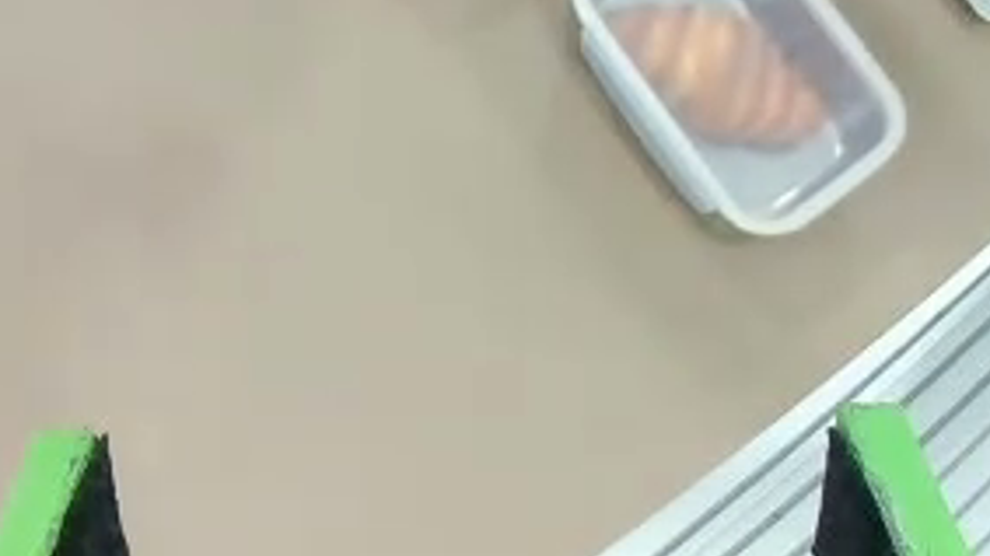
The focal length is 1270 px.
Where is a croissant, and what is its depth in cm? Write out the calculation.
Location: (725, 78)
Edge pixels: (663, 9), (786, 148)
Size in the image = √((786 − 663)² + (148 − 9)²) = 186 px
Real size ≈ 11.1 cm
Depth = focal length × real size ÷ size in the image = 1270 × 11.1 ÷ 186 = 75.8 cm
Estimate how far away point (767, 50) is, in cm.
74.5
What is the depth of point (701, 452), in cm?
67.6
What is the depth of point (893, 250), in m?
0.73
